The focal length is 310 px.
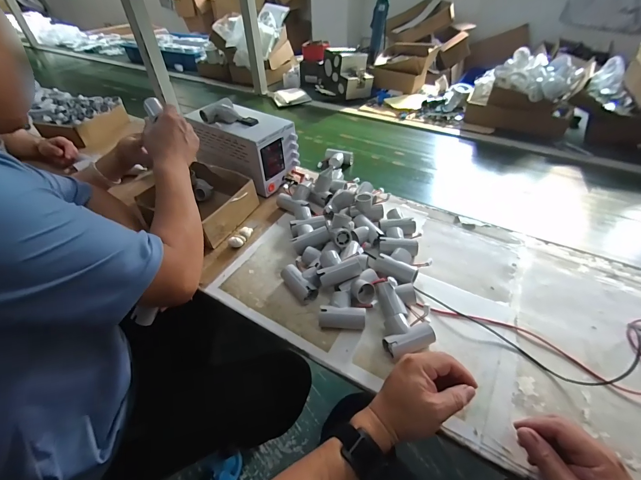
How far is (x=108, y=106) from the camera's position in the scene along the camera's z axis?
107.6 cm

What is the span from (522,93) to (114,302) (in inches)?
46.06

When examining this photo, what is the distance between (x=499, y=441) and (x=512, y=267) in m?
0.320

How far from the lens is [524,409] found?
1.352 ft

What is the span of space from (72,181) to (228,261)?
37.3 centimetres

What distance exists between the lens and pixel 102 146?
1.077m

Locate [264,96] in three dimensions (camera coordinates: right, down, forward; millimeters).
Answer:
(-243, -627, 1358)

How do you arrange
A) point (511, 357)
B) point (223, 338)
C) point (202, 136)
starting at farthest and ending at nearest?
point (223, 338) → point (202, 136) → point (511, 357)

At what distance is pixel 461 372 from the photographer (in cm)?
38.0

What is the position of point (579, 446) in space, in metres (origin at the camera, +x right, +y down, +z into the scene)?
(0.261, 0.209, 0.315)

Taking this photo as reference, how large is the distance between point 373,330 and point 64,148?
1.011m

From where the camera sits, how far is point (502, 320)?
511 millimetres

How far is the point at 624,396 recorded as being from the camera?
423 millimetres

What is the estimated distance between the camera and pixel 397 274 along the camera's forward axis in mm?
562

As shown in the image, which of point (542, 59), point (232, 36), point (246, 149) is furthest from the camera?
point (232, 36)

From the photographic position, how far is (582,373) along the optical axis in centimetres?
44.4

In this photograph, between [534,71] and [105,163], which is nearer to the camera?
[105,163]

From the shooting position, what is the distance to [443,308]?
0.520m

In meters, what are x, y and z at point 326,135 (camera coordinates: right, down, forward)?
(0.020, -0.358, 1.063)

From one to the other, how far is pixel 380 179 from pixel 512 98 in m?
0.546

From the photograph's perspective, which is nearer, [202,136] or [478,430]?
[478,430]

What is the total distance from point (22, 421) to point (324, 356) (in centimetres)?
40.0

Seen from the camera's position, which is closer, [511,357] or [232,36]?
[511,357]
